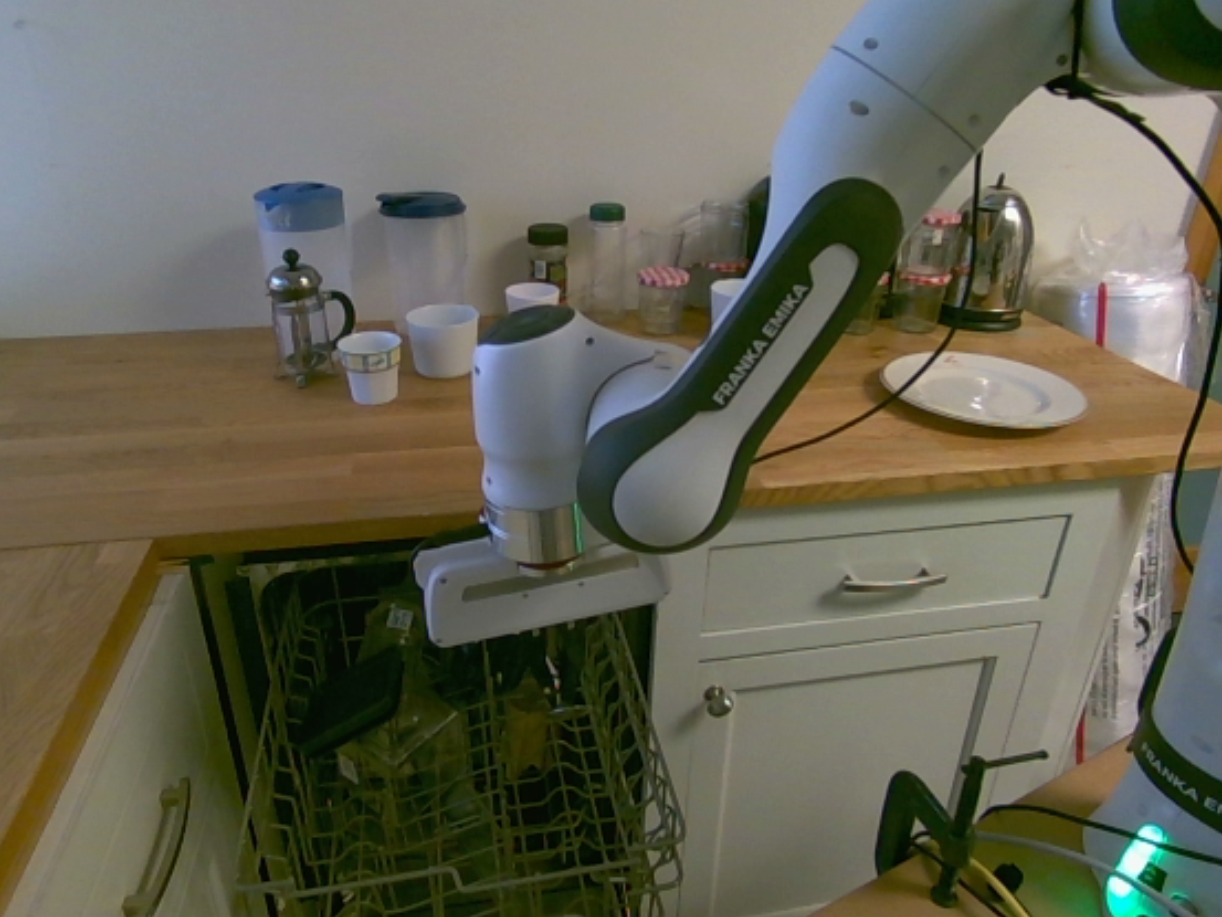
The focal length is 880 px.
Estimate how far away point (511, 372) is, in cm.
59.1
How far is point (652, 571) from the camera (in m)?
0.707
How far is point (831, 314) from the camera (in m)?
0.500
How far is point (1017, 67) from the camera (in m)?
0.480
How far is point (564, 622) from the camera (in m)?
0.719
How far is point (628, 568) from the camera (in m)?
0.703
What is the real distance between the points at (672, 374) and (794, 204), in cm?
14.5
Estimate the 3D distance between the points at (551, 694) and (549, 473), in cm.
23.2
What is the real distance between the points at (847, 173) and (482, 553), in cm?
37.1
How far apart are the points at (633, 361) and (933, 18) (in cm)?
26.9
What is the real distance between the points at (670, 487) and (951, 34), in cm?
29.0
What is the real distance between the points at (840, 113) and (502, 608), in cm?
42.7
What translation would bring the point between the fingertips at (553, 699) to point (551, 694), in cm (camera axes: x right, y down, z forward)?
-0.2, -0.9, -1.7
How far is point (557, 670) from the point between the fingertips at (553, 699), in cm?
4.2
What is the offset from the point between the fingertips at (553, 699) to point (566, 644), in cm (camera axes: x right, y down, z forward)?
1.1, -5.8, -3.6
